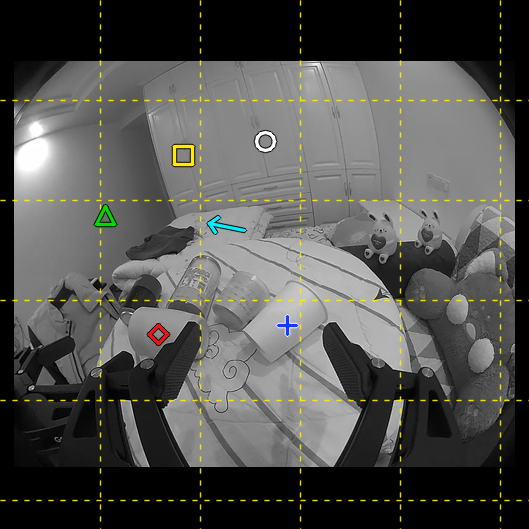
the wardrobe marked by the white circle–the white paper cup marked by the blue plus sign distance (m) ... 1.88
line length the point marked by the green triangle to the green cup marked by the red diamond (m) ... 2.72
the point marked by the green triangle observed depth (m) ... 1.87
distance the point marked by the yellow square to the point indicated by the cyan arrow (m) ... 1.12
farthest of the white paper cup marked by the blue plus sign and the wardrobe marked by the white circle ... wardrobe
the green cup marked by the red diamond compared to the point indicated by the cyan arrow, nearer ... green cup marked by the red diamond
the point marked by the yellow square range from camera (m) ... 1.68
